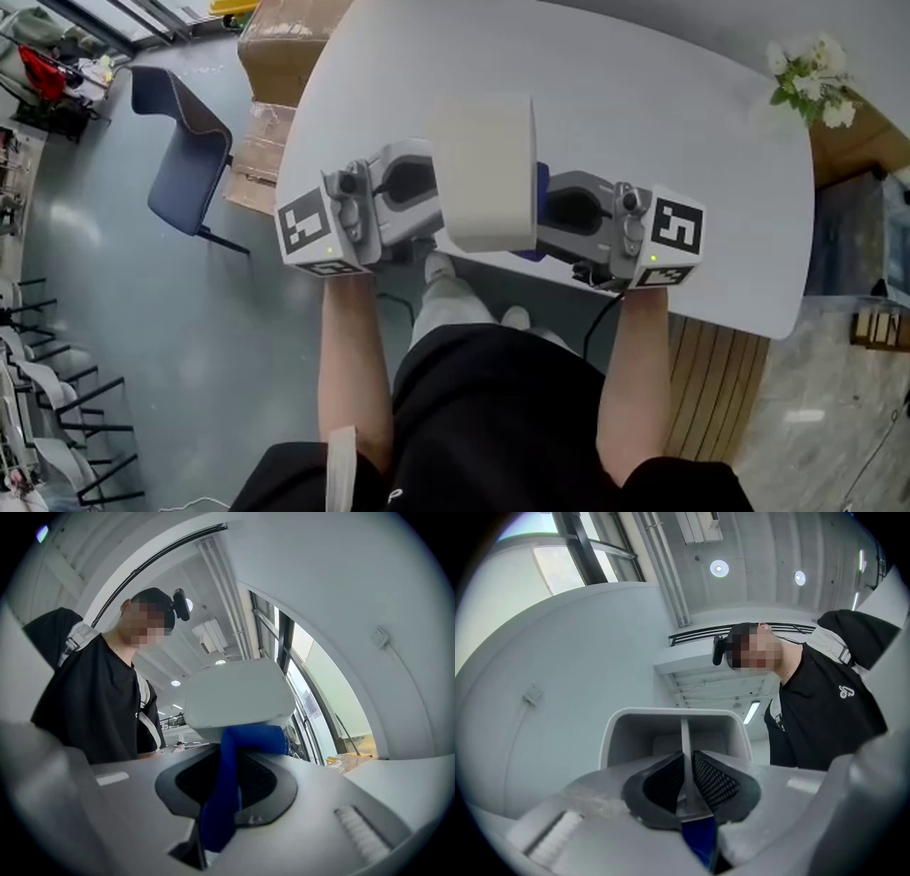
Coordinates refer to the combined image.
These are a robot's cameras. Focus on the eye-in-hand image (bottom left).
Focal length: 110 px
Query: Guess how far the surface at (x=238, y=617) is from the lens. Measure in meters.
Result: Roughly 3.14m from the viewpoint.
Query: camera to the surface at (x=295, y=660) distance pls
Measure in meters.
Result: That's 1.61m.
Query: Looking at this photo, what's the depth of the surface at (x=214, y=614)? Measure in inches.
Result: It's roughly 137in from the lens.
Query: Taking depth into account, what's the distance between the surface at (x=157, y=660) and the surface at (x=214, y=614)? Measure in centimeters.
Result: ~340cm
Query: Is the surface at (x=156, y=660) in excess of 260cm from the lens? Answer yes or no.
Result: Yes
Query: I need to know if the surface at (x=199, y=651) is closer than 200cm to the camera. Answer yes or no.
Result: No
